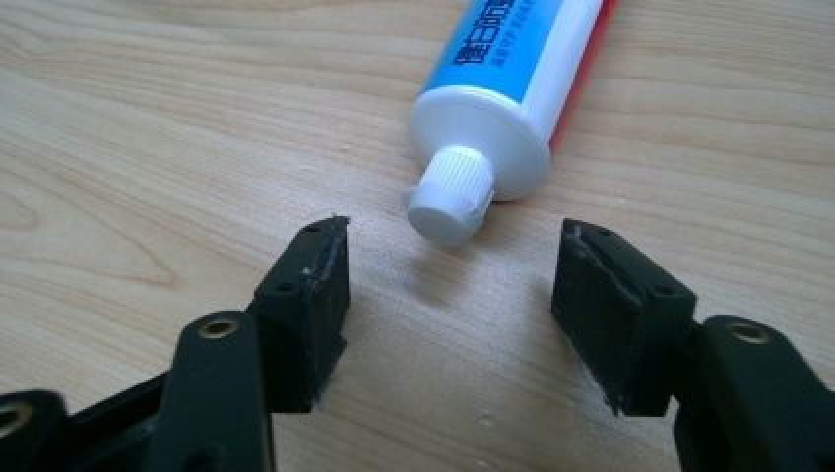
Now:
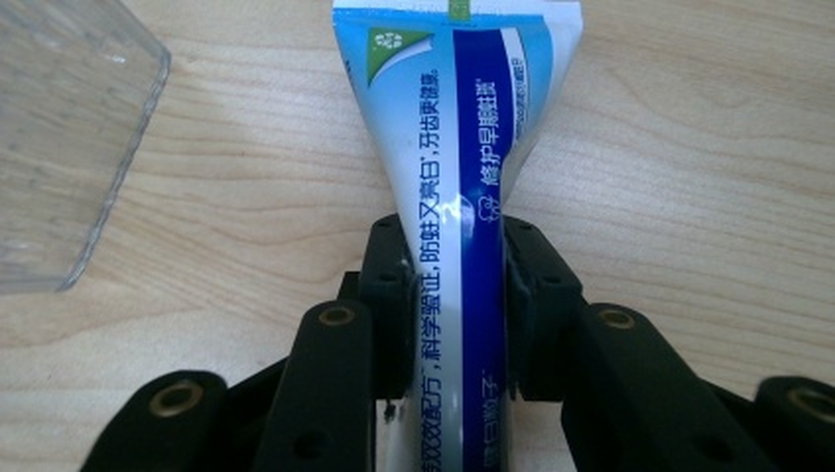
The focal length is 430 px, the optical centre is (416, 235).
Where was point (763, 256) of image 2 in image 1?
[809, 0]
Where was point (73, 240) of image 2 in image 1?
out of view
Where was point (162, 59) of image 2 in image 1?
out of view
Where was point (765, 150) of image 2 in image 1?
out of view
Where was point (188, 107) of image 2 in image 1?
out of view
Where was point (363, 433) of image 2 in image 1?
on the gripper
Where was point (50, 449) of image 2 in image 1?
[281, 59]
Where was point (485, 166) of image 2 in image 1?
out of view
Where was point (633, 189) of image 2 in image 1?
out of view
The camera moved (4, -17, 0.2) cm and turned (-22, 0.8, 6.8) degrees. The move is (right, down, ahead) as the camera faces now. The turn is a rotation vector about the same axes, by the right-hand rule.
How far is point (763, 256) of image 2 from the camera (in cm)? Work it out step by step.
Match in image 1: (809, 0)
Lens distortion: small
With the camera's turn undone = (809, 0) rotated by (22, -0.8, -6.8) degrees = (903, -357)
Parallax in y = -357 - 256 = -613 px
Pixels from centre = -357 - 235 = -592 px
Depth = (focal length * move down - pixels from centre * move ahead) / parallax = (430 * (-17) - (-592) * 0.2) / (-613) = (-7310 - (-118.4)) / (-613) = -7191.6 / (-613) = 11.7 cm
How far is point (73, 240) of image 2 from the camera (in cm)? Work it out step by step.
Match in image 1: out of view, so can't triangulate
Estimated depth: about 11.6 cm
